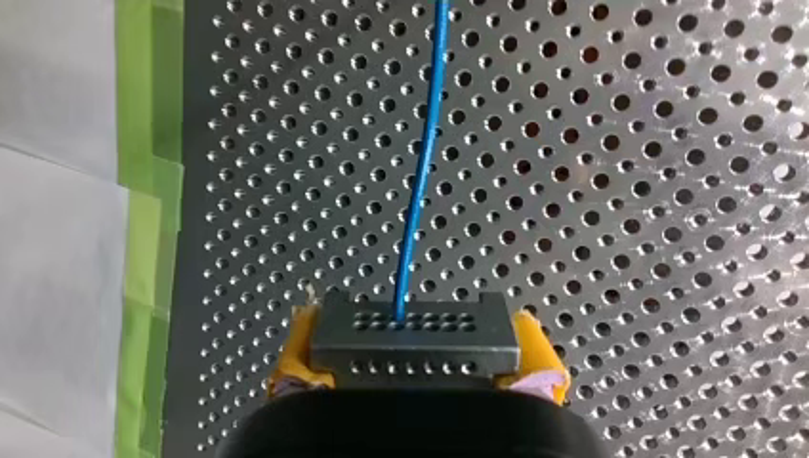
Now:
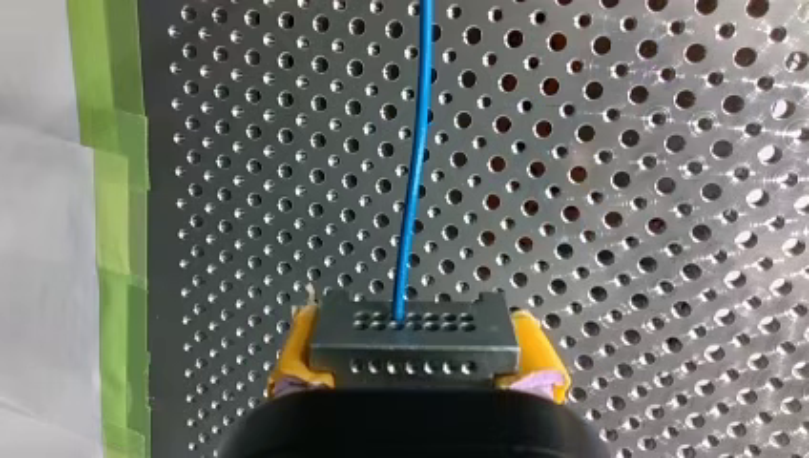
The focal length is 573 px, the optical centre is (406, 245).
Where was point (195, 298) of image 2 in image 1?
[215, 333]
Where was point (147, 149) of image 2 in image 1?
[181, 194]
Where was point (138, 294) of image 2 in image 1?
[160, 325]
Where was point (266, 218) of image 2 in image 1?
[288, 266]
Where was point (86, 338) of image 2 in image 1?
[106, 361]
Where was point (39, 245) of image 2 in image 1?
[67, 270]
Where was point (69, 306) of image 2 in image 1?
[92, 329]
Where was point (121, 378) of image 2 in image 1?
[137, 401]
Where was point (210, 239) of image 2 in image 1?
[234, 280]
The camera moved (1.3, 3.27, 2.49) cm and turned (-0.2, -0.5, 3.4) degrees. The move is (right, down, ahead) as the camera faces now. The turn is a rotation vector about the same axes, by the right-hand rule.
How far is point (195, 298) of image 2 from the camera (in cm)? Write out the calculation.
Match in image 1: (215, 333)
Lens distortion: small
Corrected for the turn = (215, 333) rotated by (0.2, 0.5, -3.4) degrees = (226, 342)
Disparity in y = 342 - 298 = 44 px
Pixels from centre = 342 - 245 = 97 px
Depth = (focal length × move down - pixels from centre × move ahead) / disparity = (573 × 3.27 - 97 × 2.49) / 44 = (1873.71 - 241.53) / 44 = 1632.18 / 44 = 37.1 cm
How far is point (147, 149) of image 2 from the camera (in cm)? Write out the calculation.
Match in image 1: (181, 194)
Lens distortion: small
Corrected for the turn = (181, 194) rotated by (0.2, 0.5, -3.4) degrees = (184, 205)
Disparity in y = 205 - 149 = 56 px
Pixels from centre = 205 - 245 = -40 px
Depth = (focal length × move down - pixels from centre × move ahead) / disparity = (573 × 3.27 - (-40) × 2.49) / 56 = (1873.71 - (-99.6)) / 56 = 1973.31 / 56 = 35.2 cm
